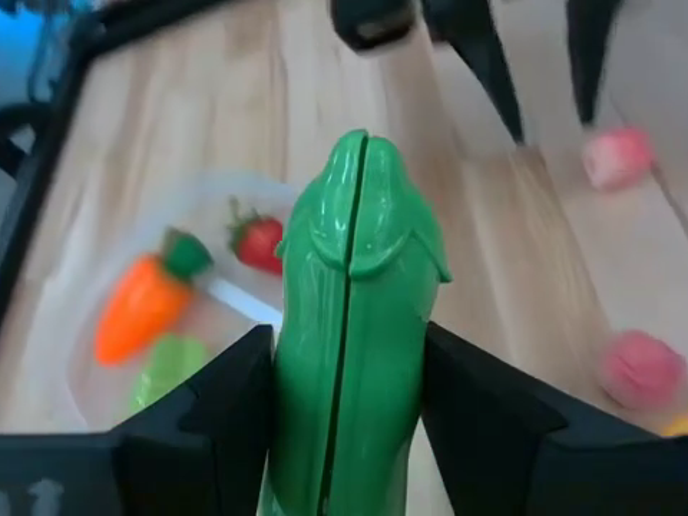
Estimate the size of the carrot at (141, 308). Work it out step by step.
Physical span ≈ 9.4 cm
Endpoints: (99, 361), (197, 240)
Apparent span = sqrt((197 - 99)^2 + (361 - 240)^2) = 156 px
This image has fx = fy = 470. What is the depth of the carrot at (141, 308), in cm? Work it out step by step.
Distance from the camera = focal length * physical span / apparent span = 470 * 9.4 / 156 = 28.3 cm
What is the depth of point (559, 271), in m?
0.222
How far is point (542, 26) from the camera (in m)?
0.304
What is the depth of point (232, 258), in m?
0.299
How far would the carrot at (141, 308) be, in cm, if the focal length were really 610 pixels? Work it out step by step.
Distance from the camera = focal length * physical span / apparent span = 610 * 9.4 / 156 = 36.8 cm
